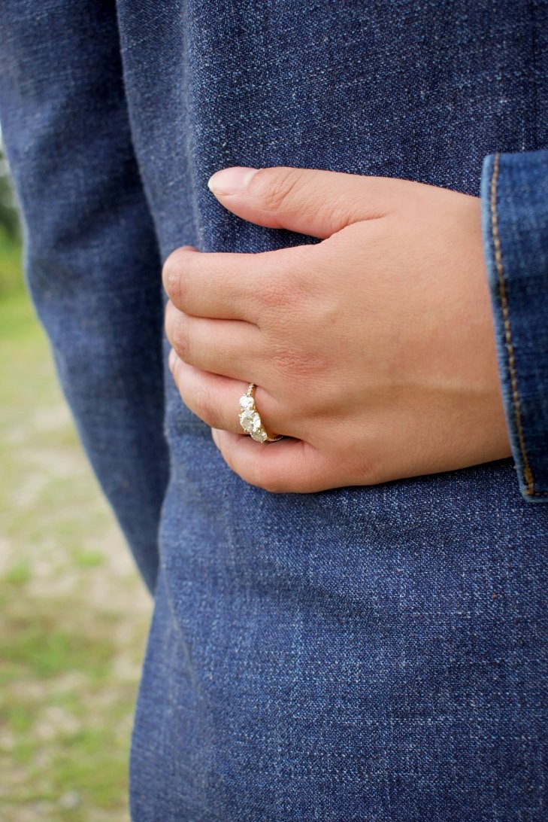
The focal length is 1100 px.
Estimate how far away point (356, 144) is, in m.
0.378
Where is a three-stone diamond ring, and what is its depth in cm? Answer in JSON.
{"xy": [253, 418], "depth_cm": 38.8}
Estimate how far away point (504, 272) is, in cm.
33.3
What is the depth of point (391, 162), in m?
0.376
